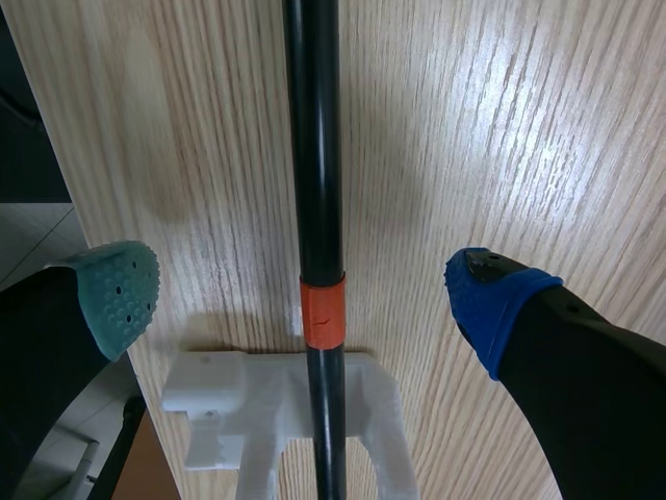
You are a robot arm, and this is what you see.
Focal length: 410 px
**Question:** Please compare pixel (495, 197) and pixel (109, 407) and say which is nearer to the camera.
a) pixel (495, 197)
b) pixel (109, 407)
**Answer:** a) pixel (495, 197)

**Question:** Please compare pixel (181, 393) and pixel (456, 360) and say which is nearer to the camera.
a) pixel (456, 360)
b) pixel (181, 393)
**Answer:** b) pixel (181, 393)

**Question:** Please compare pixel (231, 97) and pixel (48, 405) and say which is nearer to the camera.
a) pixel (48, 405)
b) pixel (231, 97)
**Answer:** a) pixel (48, 405)

